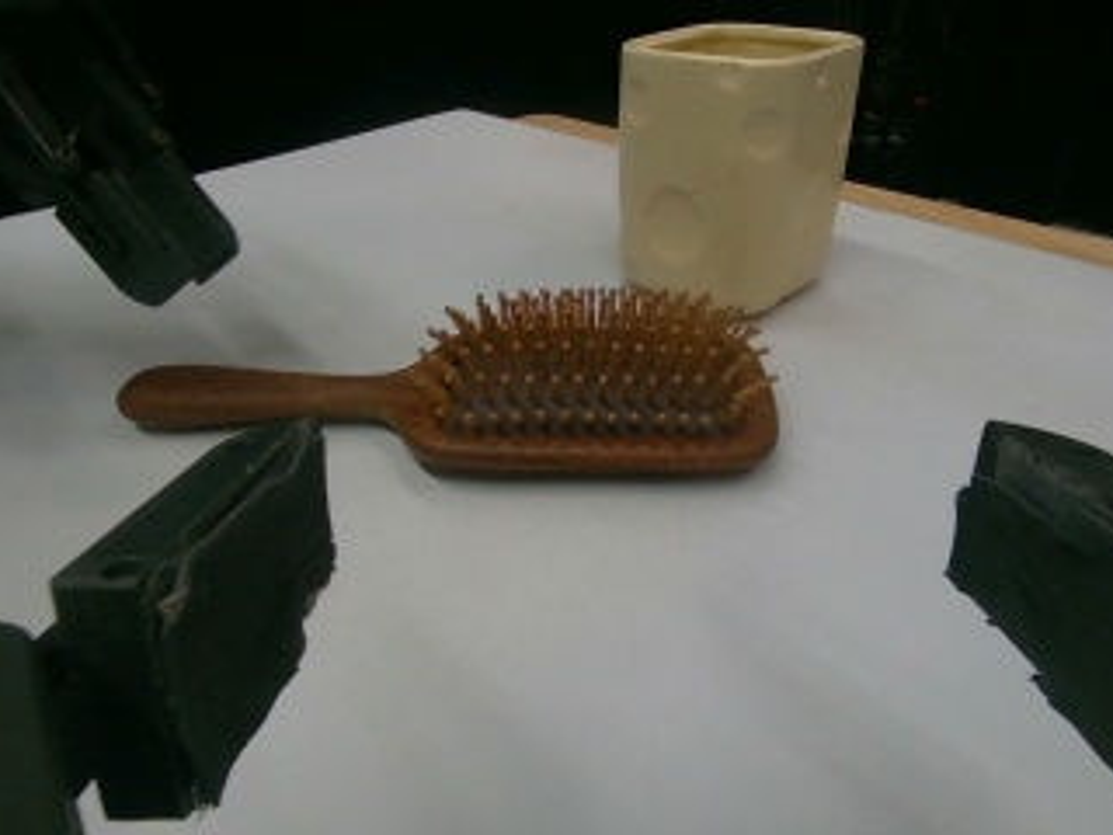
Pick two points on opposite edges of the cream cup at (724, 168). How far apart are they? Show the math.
Actual span ~ 9.6 cm
Edge pixels: (620, 168), (843, 168)
Span in pixels = 843 - 620 = 223 px
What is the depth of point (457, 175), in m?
0.529
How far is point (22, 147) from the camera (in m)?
0.219
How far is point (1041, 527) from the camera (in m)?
0.080
